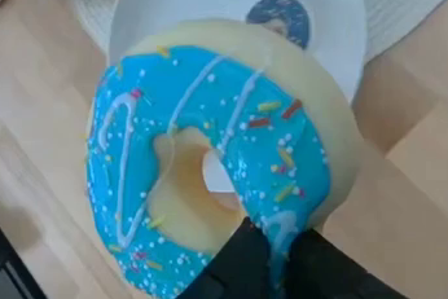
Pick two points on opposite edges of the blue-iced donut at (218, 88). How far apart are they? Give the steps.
True span ≈ 7.6 cm
Opposite edges: (151, 294), (272, 34)
Span in pixels = √((272 - 151)² + (294 - 34)²) = 287 px
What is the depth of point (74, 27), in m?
0.375
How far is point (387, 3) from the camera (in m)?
0.256
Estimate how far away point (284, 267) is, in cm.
8.7
